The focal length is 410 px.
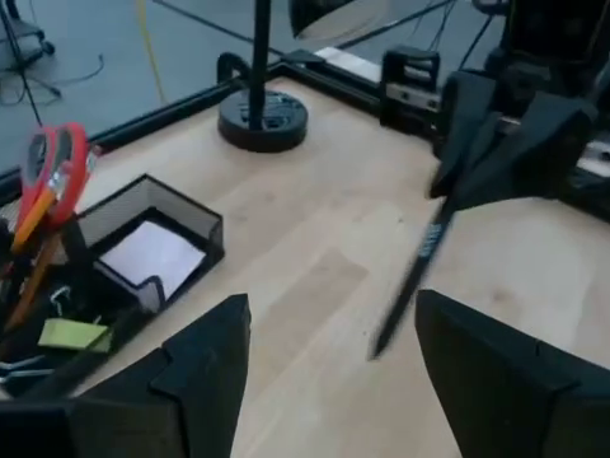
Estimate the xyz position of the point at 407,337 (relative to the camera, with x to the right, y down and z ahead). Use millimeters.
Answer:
(91, 97, 370)

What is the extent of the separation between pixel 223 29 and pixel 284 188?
318.6cm

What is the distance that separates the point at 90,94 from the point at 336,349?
8.172 feet

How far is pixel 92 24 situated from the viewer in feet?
9.951

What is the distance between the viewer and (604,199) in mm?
529

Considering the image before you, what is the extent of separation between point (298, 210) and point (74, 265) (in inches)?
9.39

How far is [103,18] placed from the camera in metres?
3.140

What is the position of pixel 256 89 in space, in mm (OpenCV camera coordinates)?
(-69, -194, 574)

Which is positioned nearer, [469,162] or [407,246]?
[469,162]

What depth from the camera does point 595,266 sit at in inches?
18.44

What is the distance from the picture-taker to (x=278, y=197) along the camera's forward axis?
0.488 metres

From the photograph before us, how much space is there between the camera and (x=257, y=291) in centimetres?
38.5

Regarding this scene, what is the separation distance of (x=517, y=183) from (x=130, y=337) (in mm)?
304

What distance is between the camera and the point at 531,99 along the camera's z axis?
23.1cm

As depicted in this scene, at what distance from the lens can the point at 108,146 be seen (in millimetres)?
508

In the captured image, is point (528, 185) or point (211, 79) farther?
point (211, 79)

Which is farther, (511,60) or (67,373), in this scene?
(67,373)
